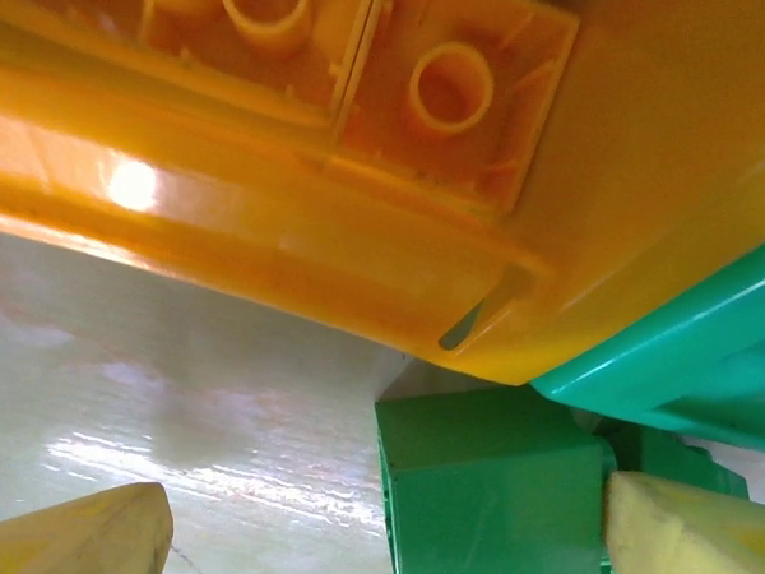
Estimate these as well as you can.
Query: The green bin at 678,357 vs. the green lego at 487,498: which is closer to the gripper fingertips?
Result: green lego
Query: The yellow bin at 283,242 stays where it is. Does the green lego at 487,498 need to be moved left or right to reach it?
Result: left
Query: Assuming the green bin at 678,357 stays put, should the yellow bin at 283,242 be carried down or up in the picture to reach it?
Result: down
